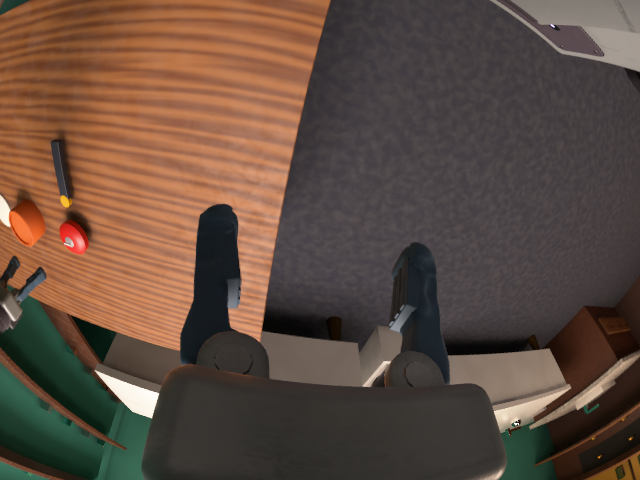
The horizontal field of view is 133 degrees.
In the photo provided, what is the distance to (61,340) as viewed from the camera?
1.145 meters

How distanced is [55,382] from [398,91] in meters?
2.554

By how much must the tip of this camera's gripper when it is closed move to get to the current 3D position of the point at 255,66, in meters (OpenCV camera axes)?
(-0.087, -0.235, 0.191)

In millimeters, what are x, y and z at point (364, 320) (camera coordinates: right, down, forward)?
(311, 562, 1854)

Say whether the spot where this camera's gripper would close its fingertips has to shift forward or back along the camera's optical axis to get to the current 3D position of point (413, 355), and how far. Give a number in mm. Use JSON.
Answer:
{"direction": "back", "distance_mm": 50}

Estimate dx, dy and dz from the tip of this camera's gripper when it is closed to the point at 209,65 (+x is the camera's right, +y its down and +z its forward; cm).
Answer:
(-15.3, -24.3, 18.5)

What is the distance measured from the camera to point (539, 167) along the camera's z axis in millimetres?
1167

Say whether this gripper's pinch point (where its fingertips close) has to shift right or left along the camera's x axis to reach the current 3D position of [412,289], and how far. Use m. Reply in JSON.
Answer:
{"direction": "right", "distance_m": 0.035}

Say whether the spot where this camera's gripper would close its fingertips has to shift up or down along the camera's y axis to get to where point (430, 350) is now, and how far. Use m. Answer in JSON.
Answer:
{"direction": "down", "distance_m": 0.034}

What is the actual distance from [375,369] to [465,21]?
6.779ft

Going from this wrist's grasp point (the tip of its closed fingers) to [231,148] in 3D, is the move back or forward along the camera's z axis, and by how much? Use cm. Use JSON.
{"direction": "forward", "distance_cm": 26.1}

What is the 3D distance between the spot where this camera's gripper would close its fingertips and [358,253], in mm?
1392

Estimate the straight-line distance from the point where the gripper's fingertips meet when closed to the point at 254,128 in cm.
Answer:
30.8

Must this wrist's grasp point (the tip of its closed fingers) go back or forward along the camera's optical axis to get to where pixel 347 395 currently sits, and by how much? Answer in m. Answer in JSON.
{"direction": "back", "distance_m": 0.078}

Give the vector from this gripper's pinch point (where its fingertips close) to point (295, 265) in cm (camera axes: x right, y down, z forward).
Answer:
(-13.8, 14.2, 141.8)

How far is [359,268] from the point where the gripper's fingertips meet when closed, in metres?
1.466

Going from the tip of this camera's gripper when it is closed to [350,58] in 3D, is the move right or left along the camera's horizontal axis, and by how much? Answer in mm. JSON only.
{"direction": "right", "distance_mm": 120}

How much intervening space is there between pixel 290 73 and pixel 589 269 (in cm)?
294.4

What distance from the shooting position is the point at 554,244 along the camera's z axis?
4.908 ft

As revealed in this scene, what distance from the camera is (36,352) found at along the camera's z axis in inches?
34.89
